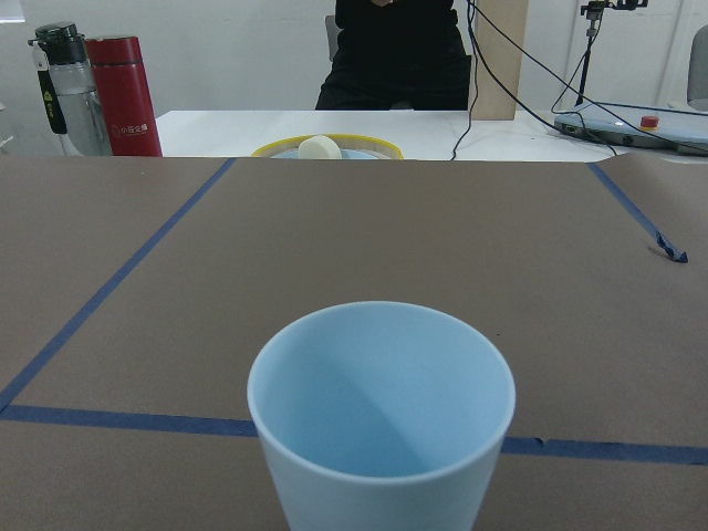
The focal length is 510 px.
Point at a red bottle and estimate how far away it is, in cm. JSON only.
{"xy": [122, 97], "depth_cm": 65.2}
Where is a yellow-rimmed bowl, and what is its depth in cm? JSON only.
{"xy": [370, 145], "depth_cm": 79.0}
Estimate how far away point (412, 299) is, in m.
0.341
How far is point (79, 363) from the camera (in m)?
0.292
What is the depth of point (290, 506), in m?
0.139
